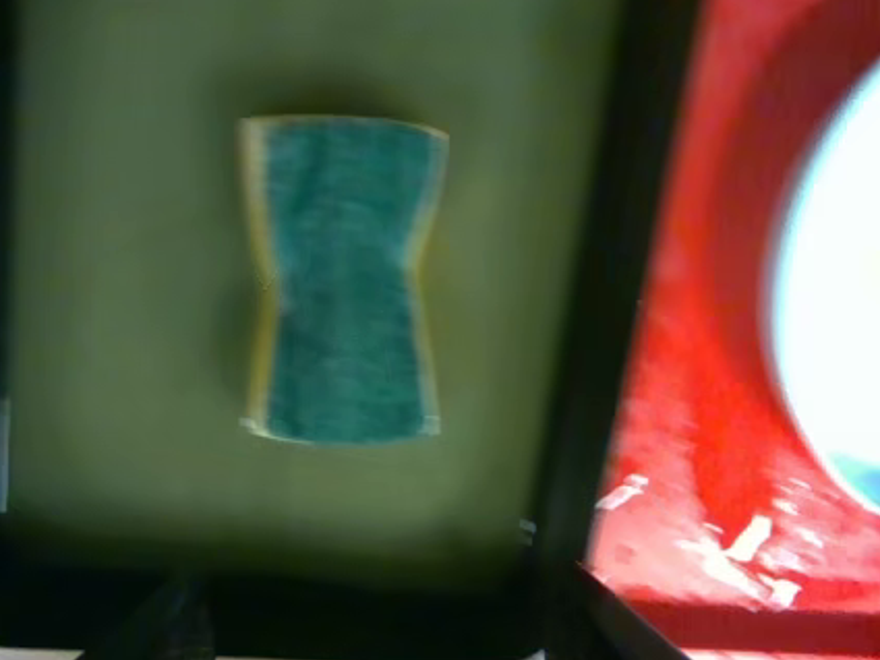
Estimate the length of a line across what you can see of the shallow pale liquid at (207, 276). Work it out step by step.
True size: about 17.3 cm
Edges: (13, 270), (568, 289)
Size in the image = sqrt((568 - 13)^2 + (289 - 270)^2) = 555 px
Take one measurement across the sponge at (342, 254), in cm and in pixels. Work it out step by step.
True size: about 9.0 cm
Edges: (342, 118), (342, 443)
Size in the image = 443 - 118 = 325 px
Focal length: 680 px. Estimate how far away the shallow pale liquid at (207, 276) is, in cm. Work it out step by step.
Distance from the camera = focal length * true size / size in the image = 680 * 17.3 / 555 = 21.2 cm
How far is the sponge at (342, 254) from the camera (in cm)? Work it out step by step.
Distance from the camera = focal length * true size / size in the image = 680 * 9.0 / 325 = 18.8 cm
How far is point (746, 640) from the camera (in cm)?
26.0
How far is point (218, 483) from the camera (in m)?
0.223
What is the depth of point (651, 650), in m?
0.067
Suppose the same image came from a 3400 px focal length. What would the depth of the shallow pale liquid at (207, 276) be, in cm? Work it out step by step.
Distance from the camera = focal length * true size / size in the image = 3400 * 17.3 / 555 = 106.0 cm
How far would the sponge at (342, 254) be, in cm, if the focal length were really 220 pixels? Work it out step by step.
Distance from the camera = focal length * true size / size in the image = 220 * 9.0 / 325 = 6.1 cm
